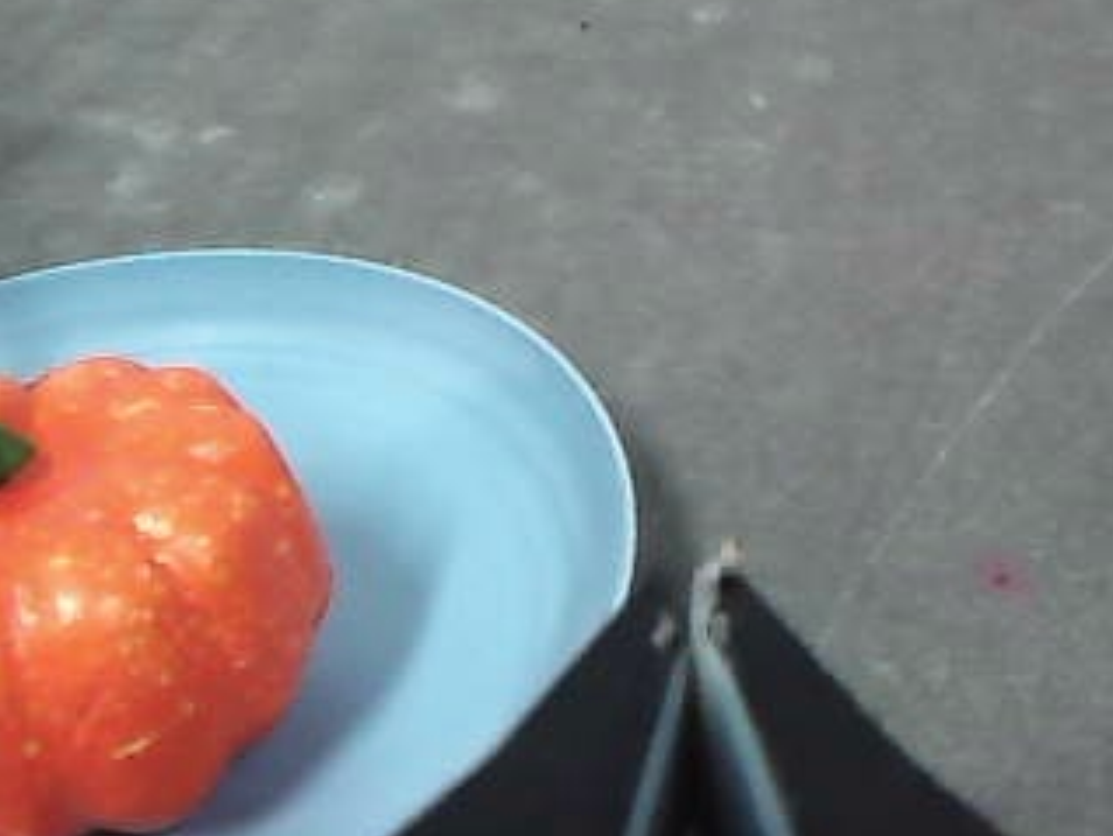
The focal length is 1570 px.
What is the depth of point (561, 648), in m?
0.278
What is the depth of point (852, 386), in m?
0.346
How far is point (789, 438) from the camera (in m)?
0.333
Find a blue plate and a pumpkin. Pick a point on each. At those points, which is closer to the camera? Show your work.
Blue plate: pixel (453, 418), depth ≈ 33.2 cm
Pumpkin: pixel (50, 599), depth ≈ 22.7 cm
Comparison: 22.7 < 33.2
Closer: pumpkin
